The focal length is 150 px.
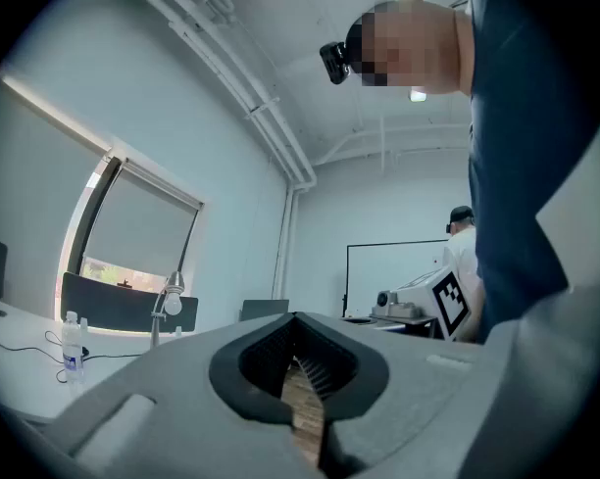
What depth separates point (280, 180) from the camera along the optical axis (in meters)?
2.159

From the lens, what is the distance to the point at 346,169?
2.457 metres

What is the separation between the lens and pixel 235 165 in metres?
1.342

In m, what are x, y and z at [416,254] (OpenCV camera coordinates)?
(1.294, 0.161, 1.402)

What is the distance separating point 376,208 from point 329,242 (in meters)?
0.872

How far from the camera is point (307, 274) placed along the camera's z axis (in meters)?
2.083

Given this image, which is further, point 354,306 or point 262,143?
point 262,143

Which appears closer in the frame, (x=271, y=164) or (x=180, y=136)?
(x=180, y=136)

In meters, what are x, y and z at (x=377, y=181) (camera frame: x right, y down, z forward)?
(1.259, -0.938, 2.151)

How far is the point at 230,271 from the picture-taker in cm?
124.6

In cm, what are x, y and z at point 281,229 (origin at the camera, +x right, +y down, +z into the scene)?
(-26.1, -14.2, 211.0)

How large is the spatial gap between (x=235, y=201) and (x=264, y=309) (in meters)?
1.134

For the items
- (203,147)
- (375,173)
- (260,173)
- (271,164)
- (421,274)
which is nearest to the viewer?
(203,147)

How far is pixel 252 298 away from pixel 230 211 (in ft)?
3.055

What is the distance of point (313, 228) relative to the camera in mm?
2295

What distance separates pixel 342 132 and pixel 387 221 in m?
1.667

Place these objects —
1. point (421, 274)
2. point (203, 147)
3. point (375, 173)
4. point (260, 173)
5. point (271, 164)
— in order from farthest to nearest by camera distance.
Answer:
point (375, 173), point (271, 164), point (260, 173), point (421, 274), point (203, 147)

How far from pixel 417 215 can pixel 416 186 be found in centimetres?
50.0

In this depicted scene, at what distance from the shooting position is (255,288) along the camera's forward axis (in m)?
1.533

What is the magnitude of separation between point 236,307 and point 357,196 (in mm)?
2216

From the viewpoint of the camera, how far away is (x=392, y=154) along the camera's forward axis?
6.518ft

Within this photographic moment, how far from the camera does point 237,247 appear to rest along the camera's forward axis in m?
1.347

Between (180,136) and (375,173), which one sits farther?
(375,173)
